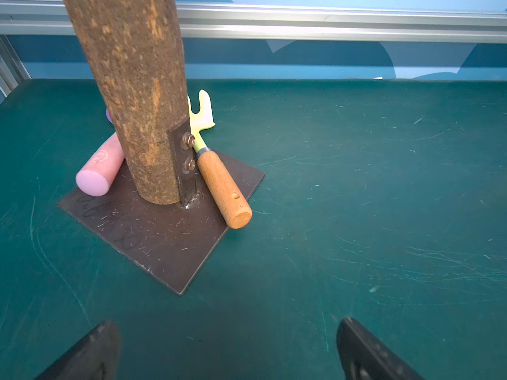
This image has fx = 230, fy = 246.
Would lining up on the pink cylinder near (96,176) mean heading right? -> no
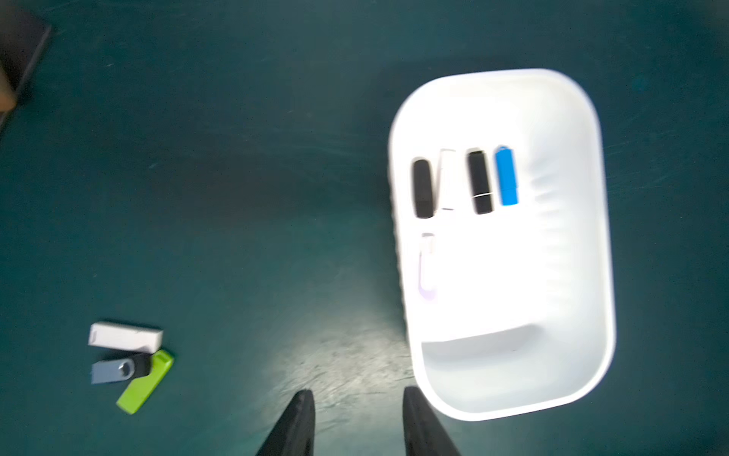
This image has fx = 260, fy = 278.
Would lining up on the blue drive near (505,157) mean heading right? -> yes
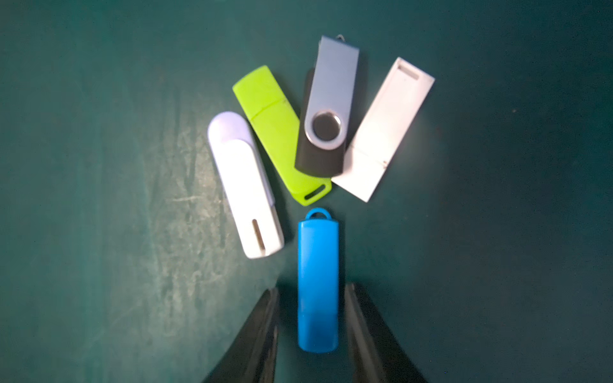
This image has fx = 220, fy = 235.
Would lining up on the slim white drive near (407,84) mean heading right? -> yes
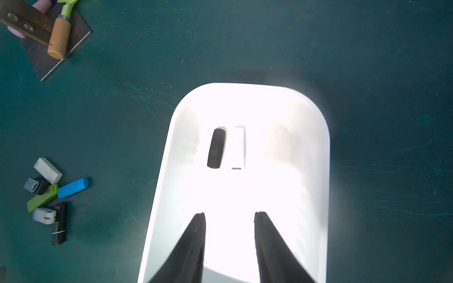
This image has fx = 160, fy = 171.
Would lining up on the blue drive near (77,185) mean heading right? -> no
